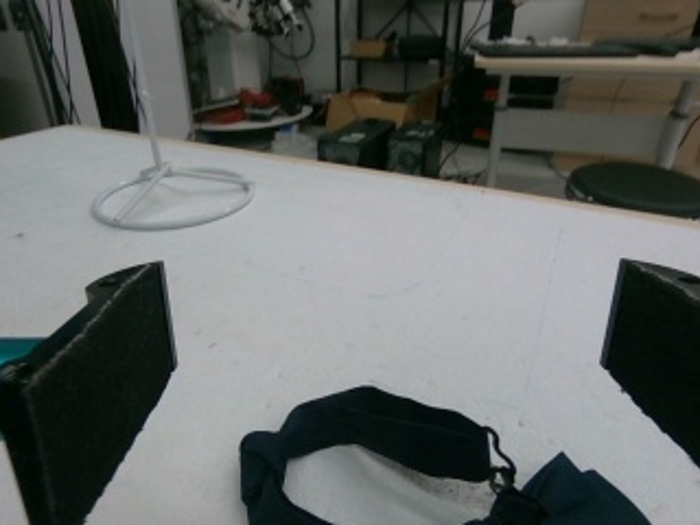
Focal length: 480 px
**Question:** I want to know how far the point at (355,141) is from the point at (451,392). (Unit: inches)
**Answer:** 61.5 in

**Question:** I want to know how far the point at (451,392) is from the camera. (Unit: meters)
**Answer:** 0.215 m

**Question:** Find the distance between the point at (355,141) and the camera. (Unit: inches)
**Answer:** 66.8 in

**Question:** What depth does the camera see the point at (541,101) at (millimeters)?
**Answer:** 2429 mm

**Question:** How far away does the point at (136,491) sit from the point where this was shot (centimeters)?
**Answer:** 16.9 cm

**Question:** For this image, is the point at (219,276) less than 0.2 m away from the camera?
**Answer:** No

